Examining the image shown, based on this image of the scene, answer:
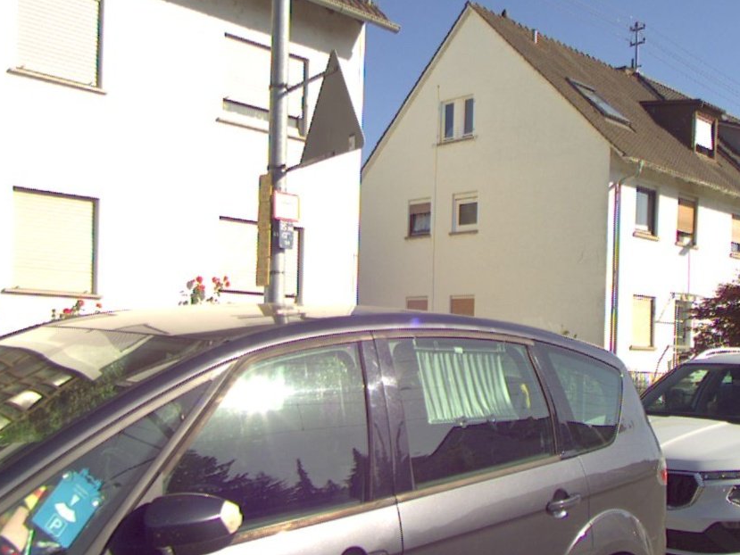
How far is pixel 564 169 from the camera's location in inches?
894

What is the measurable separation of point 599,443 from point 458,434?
0.58m

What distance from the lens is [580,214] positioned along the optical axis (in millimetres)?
22294

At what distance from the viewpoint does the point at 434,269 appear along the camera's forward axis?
1003 inches

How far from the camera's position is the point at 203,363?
2.38 metres

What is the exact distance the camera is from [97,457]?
3.78 meters

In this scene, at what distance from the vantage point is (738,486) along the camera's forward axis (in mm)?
5299

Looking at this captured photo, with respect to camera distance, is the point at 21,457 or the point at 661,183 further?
the point at 661,183

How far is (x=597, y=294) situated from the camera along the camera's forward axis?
21760 mm

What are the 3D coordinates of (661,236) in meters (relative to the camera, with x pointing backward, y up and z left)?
(-23.33, 0.99, -7.42)

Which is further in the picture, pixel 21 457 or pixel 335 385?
pixel 21 457

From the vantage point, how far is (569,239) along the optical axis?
73.7ft

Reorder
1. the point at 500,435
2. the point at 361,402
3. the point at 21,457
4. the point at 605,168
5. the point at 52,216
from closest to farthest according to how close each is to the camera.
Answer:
the point at 361,402 < the point at 21,457 < the point at 500,435 < the point at 52,216 < the point at 605,168

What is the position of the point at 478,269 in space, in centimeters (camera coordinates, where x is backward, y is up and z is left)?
(-2438, 17, -292)

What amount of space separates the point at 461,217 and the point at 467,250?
3.33 feet

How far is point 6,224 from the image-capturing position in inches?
444

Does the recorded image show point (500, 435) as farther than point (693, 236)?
No

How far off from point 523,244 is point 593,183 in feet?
7.77

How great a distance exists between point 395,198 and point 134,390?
80.9 ft

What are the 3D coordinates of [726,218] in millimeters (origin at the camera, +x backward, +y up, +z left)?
(-25954, 1572, -10059)

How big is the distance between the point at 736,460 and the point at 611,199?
17019mm

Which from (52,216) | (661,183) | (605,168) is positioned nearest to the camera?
(52,216)

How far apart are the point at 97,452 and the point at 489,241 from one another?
20.9 meters
